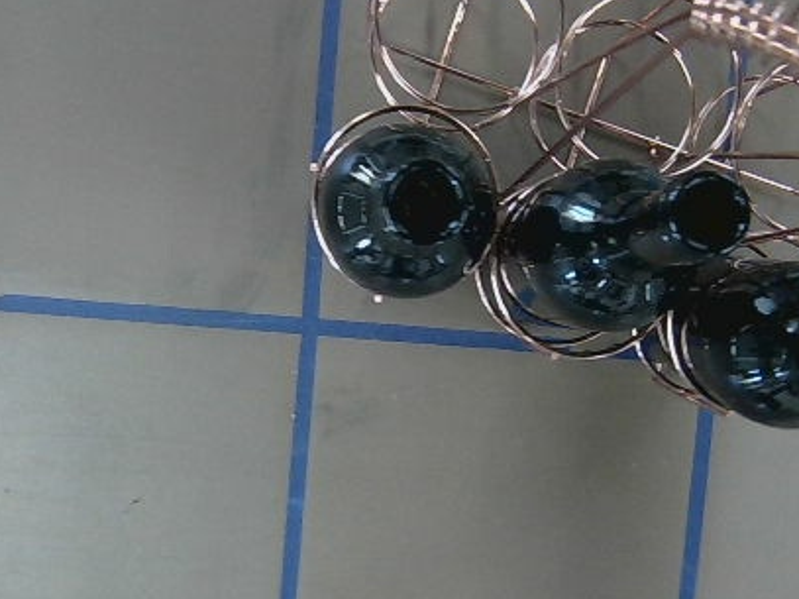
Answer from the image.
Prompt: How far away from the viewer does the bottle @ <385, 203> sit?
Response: approximately 34.9 centimetres

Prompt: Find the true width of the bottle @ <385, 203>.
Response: approximately 7.5 centimetres

